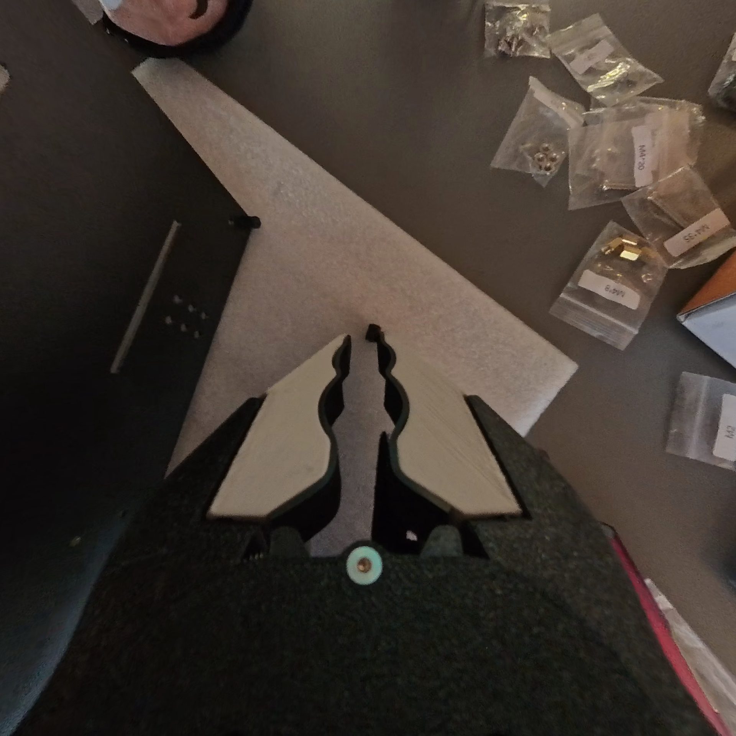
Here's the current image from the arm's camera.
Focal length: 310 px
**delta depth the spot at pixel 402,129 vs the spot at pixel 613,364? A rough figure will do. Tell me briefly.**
Just about 0.03 meters.

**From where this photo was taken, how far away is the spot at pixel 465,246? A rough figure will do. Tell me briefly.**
I'd estimate 0.17 meters.

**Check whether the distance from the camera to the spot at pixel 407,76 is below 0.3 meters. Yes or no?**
Yes

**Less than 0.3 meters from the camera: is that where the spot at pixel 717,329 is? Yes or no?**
Yes

